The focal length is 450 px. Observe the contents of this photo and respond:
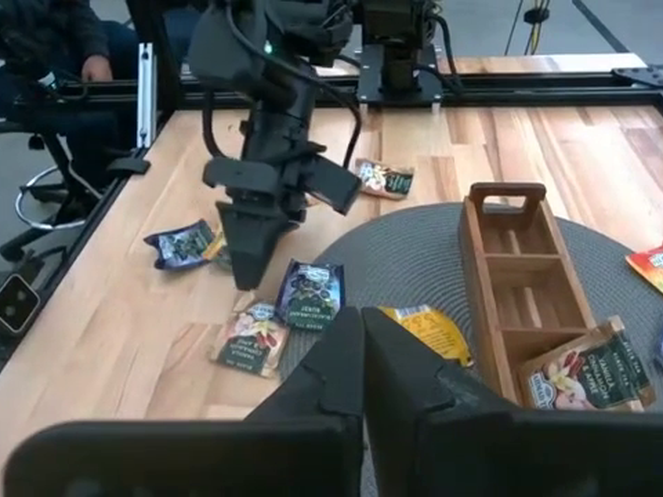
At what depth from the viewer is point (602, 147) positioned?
0.587 metres

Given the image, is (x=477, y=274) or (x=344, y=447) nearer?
(x=344, y=447)

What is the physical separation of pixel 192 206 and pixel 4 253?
1531mm

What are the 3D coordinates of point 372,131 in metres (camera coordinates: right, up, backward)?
(0.058, 0.167, -0.643)

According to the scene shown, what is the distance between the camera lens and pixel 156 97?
69.4cm

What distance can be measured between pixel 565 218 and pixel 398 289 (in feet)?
0.690

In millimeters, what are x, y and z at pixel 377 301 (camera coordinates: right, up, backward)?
(43, -50, -423)

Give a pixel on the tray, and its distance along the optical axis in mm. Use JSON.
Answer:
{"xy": [529, 296], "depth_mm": 409}

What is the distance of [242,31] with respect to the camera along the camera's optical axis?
31.8cm

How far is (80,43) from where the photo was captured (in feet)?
4.541

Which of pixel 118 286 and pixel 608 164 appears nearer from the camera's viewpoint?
pixel 118 286

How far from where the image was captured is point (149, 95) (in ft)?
2.144

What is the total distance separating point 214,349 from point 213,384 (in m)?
0.034

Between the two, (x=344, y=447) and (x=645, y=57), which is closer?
(x=344, y=447)

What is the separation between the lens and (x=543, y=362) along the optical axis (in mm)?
335

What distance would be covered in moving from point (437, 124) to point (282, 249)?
31.6 cm

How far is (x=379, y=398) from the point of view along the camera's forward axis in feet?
0.270

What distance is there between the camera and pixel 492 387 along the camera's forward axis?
0.325 meters
